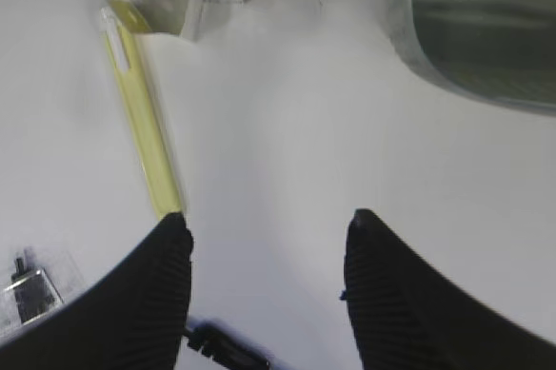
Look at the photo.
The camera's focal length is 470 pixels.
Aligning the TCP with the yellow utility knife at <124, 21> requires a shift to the left.
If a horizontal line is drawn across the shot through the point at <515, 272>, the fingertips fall above it.
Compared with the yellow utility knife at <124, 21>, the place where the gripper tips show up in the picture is lower.
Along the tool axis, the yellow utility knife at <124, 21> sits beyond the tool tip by 0.144 m.
